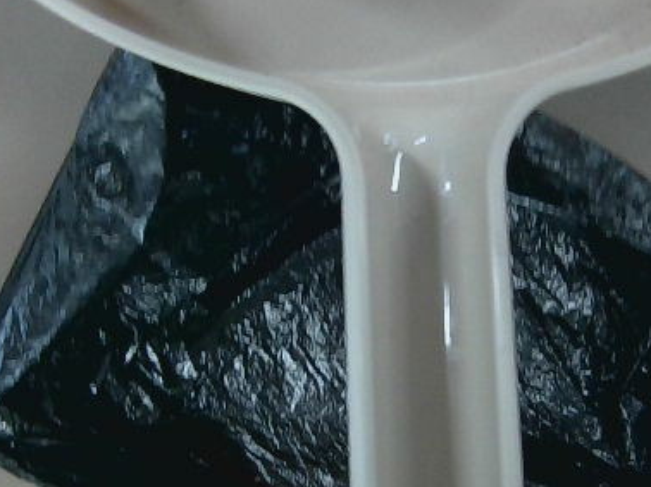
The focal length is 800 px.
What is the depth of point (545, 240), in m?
0.376
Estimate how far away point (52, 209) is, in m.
0.362
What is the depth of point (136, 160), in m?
0.352
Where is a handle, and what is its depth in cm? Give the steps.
Pixel: (436, 446)
Edges: (350, 408), (515, 405)
Apparent size = √((515 − 350)² + (408 − 405)²) = 165 px
True size ≈ 3.0 cm
Distance from the camera = focal length × true size ÷ apparent size = 800 × 3.0 ÷ 165 = 14.5 cm
